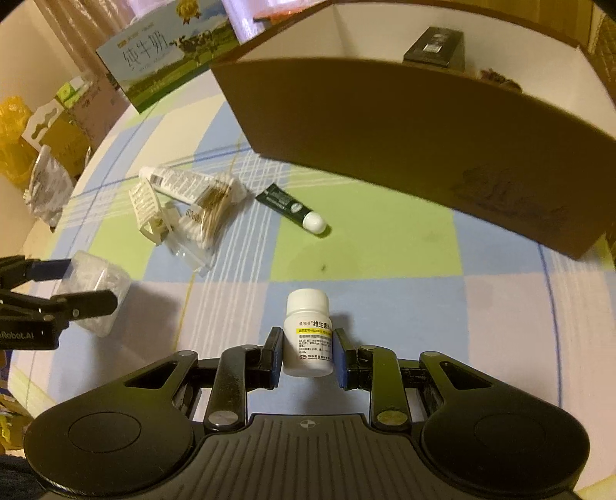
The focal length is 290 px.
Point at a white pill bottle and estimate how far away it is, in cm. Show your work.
Pixel: (308, 332)
Endpoints: (284, 333), (332, 333)
Span in pixels = 332 − 284 = 48 px
Real span ≈ 2.2 cm
Depth = focal length × real span / span in pixels = 290 × 2.2 / 48 = 13.3 cm
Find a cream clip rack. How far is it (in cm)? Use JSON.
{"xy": [148, 210], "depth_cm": 24.0}
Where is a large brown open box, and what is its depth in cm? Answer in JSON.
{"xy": [416, 123], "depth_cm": 15.8}
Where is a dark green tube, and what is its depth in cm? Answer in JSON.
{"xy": [292, 207], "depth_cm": 23.3}
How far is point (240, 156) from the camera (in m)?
0.309
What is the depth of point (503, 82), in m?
0.218
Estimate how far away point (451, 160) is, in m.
0.167
